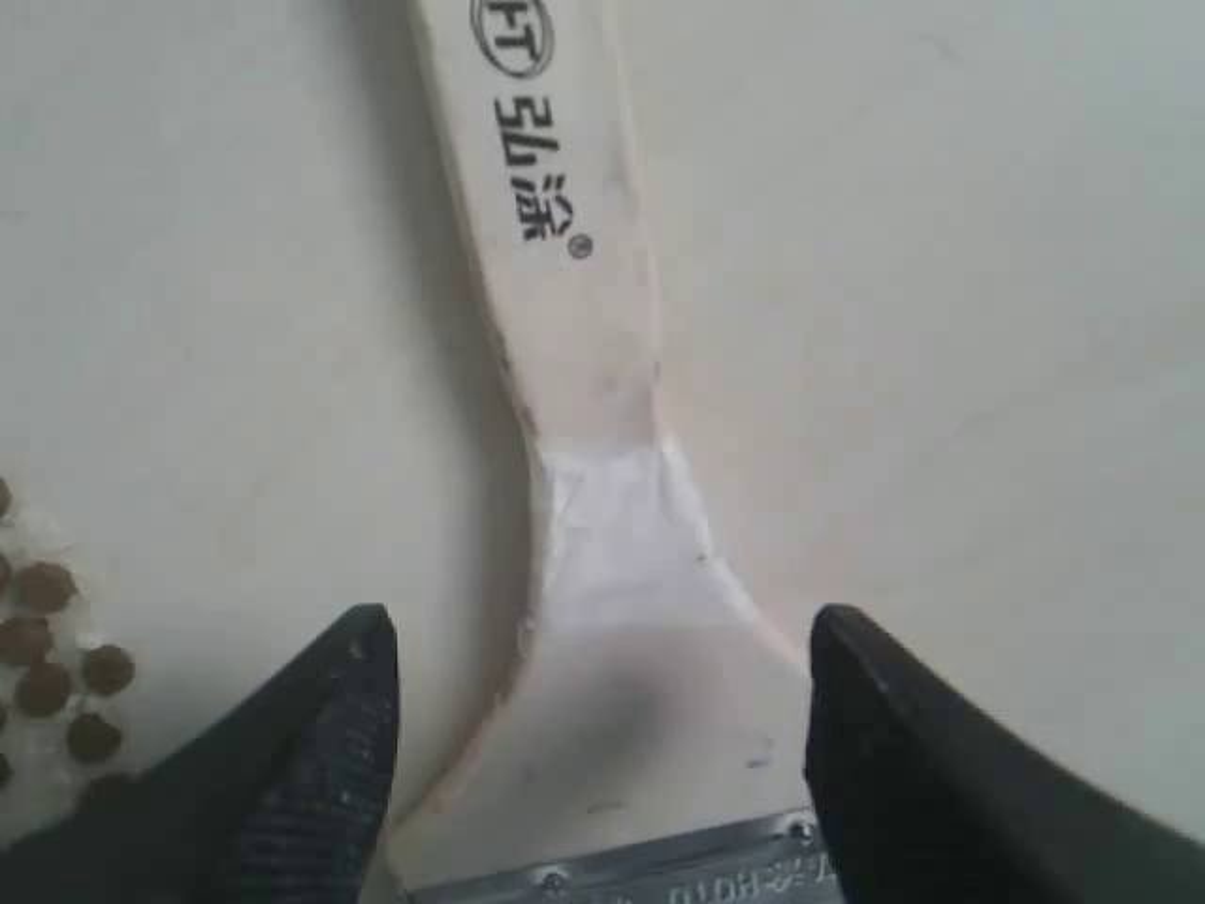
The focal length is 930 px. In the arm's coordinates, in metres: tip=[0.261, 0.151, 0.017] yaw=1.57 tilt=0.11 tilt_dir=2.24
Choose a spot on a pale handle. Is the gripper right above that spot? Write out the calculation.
Pale handle: pixel (524, 83)
Spot straight below the gripper: (596, 600)
Error right in the picture ≈ -0.010 m
Error up in the picture ≈ 0.073 m
Picture right, in the arm's axes = (cos(yaw), sin(yaw)) = (cos(1.57), sin(1.57)) = (0.001, 1.000)
Picture up, in the arm's axes = (-sin(yaw), cos(yaw)) = (-1.000, 0.001)
Move = error right × picture right + error up × picture up = -0.010 × (0.001, 1.000) + 0.073 × (-1.000, 0.001) = (-0.073, -0.010) m
Goal = tip + move = (0.261, 0.151) + (-0.073, -0.010) = (0.188, 0.141) m
Length of the move = √((-0.073)² + (-0.010)²) = 0.074 m
Lined up (within 0.02 m)? 0.074 ≥ 0.02, so no
